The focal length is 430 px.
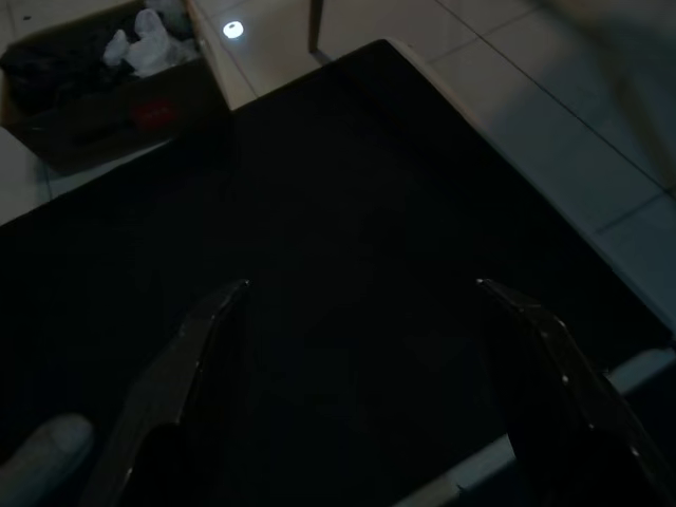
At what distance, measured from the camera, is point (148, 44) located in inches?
33.01

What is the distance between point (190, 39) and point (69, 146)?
336 millimetres

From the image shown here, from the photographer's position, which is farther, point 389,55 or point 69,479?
point 389,55

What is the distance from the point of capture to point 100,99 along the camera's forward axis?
82.8cm

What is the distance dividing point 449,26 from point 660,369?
2.880ft

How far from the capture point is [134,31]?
0.864m

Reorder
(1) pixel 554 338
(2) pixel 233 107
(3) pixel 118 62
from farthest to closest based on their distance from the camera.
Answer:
(2) pixel 233 107 > (3) pixel 118 62 > (1) pixel 554 338

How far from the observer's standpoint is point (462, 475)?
62.9 cm

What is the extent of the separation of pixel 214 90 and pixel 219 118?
0.252ft

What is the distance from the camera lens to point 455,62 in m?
1.009

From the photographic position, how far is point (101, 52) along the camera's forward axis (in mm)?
822

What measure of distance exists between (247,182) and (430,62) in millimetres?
520

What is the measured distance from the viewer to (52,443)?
674mm

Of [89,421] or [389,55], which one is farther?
[389,55]

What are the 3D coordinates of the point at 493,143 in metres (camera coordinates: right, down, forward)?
(0.316, -0.227, 0.891)

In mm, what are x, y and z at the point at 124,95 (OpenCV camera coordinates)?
(-426, -307, 838)

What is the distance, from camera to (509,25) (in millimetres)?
1049

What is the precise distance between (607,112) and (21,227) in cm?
125.9

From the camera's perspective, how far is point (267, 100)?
3.296ft

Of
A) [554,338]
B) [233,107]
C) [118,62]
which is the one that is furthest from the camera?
[233,107]

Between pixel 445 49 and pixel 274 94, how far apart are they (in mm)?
426

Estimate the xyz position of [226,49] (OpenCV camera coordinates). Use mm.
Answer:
(-297, -526, 1108)

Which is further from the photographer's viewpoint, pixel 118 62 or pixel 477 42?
pixel 477 42
